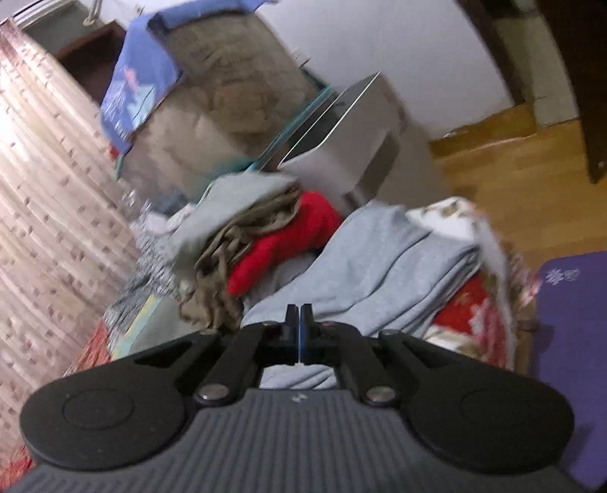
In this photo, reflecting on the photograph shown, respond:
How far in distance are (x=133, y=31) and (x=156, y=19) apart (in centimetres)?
7.4

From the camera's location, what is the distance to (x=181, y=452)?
3.6cm

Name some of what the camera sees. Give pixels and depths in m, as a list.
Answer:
- grey box [342, 144]: 0.512 m

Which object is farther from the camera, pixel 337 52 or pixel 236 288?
pixel 337 52

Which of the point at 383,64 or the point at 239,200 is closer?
the point at 239,200

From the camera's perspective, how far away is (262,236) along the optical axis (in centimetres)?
40.1

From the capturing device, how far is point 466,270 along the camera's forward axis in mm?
255

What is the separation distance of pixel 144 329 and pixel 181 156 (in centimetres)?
46.0

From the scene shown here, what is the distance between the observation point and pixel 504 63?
0.752 metres

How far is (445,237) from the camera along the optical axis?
0.289 m

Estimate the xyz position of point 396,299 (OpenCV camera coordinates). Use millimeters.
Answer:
(94, 56, 265)

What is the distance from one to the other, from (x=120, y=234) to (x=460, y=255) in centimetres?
142.6

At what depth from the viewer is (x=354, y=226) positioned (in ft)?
1.260

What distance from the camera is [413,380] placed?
0.198ft

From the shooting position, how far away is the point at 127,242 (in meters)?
1.241

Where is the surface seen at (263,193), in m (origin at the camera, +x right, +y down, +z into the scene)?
(-0.054, -0.072, 0.414)

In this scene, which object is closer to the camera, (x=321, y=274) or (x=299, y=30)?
(x=321, y=274)

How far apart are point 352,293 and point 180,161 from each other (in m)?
0.592
